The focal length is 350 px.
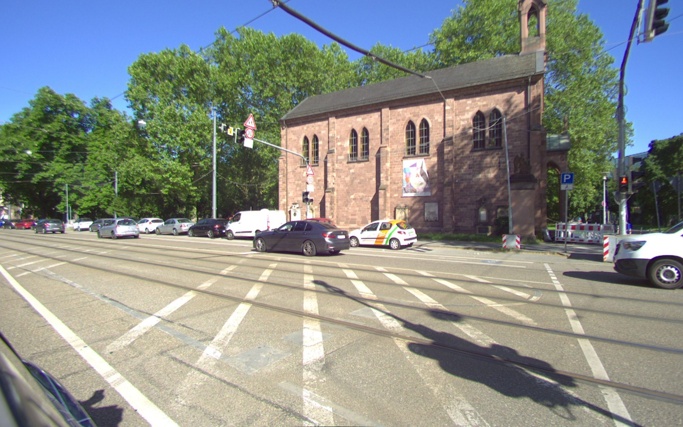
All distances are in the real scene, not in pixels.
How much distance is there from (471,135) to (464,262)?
12.4m

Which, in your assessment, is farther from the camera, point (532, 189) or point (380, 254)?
point (532, 189)

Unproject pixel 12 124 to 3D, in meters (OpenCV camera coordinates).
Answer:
(-46.31, -12.30, 50.81)

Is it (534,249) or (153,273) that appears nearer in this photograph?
(153,273)

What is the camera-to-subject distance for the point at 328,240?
1337cm

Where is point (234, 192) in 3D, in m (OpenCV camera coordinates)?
(-21.14, -3.93, 73.62)

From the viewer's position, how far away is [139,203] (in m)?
46.8

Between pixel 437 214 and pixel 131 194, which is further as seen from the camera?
pixel 131 194

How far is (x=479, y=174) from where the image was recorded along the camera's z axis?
74.1 feet

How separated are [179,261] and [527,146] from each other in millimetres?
19836

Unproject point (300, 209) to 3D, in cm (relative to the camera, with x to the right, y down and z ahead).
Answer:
(-302, -25, 2957)

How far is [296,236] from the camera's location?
46.8ft

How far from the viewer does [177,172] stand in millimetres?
38494

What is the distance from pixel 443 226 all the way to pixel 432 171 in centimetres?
368

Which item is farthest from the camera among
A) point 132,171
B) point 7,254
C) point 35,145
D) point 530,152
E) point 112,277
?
point 35,145

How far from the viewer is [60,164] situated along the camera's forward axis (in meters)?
52.1

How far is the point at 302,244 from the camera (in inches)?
553

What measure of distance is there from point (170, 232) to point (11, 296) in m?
24.4

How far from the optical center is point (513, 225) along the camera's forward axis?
19.0m

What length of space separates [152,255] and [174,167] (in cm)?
2560

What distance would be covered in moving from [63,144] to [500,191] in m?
59.0

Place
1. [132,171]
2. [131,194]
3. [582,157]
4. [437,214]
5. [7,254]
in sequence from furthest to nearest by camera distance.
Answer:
1. [131,194]
2. [132,171]
3. [582,157]
4. [437,214]
5. [7,254]

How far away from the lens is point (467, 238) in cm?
2062
